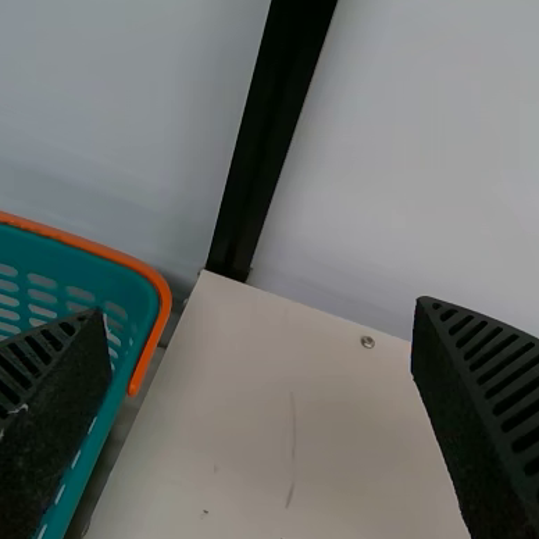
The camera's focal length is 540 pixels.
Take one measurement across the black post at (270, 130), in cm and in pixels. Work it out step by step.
Actual size ≈ 4.2 cm
Endpoints: (242, 121), (291, 137)
Size in pixels = √((291 − 242)² + (137 − 121)²) = 52 px
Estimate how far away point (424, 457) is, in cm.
48.6
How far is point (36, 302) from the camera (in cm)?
50.9
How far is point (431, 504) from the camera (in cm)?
46.0
